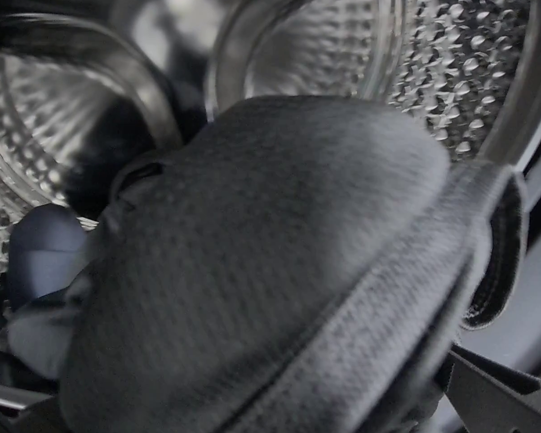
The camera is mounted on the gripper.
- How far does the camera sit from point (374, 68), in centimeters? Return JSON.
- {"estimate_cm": 27.1}
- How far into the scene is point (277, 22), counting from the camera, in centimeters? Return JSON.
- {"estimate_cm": 18.3}
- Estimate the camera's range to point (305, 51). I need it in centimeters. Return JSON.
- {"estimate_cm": 22.3}
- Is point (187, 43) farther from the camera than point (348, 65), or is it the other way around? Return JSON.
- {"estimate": "point (348, 65)"}
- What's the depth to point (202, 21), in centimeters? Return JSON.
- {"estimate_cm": 16.0}
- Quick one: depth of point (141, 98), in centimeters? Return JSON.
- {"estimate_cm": 18.4}
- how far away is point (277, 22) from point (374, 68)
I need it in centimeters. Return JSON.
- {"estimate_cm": 16.3}
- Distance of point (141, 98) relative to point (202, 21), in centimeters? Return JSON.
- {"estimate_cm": 8.3}
